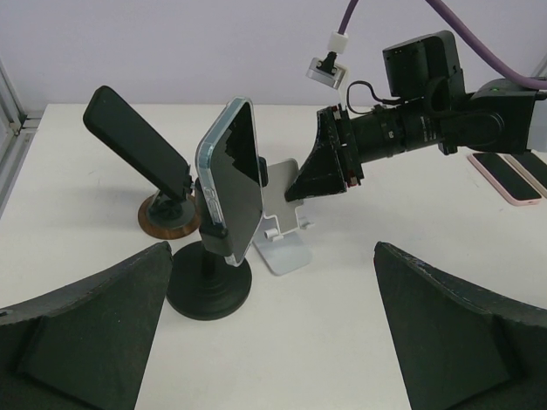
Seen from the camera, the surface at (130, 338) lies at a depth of 10.7 centimetres.
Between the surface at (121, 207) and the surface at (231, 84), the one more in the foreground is the surface at (121, 207).
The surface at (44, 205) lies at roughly 49.7 centimetres from the camera.
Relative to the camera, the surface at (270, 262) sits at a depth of 47.4 centimetres.
